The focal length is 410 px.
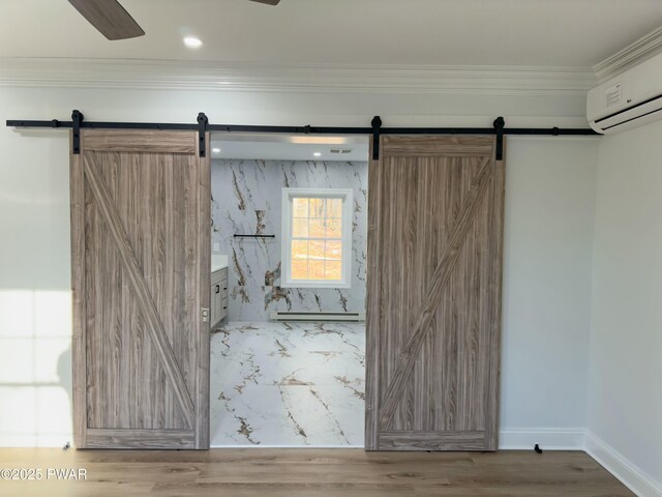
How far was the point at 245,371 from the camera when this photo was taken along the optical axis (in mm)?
4391

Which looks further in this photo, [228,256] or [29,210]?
[228,256]

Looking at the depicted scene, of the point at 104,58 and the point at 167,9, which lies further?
the point at 104,58

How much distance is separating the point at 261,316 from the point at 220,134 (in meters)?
4.12

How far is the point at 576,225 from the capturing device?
2838 millimetres

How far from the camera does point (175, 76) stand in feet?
8.96

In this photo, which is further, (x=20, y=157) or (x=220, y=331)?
(x=220, y=331)

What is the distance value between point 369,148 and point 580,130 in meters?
1.44

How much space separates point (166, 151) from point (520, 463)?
3.15m

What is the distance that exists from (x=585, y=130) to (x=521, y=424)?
6.82 ft

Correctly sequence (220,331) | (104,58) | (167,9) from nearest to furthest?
(167,9) < (104,58) < (220,331)

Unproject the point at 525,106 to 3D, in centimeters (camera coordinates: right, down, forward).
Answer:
(135, -98, 281)

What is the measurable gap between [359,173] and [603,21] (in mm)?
4394

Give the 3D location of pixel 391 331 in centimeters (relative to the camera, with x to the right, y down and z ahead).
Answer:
(42, 57, 280)

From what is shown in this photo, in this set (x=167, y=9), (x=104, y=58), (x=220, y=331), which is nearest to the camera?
(x=167, y=9)

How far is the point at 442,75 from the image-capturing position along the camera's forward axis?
275 centimetres

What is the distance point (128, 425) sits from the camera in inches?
110

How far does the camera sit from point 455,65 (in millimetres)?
2705

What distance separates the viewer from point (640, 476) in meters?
2.39

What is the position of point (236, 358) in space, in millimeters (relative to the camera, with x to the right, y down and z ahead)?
(-1109, 1291, 4766)

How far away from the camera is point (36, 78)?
2.71 m

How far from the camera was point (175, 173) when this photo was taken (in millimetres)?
2742

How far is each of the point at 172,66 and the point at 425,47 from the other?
1646 mm
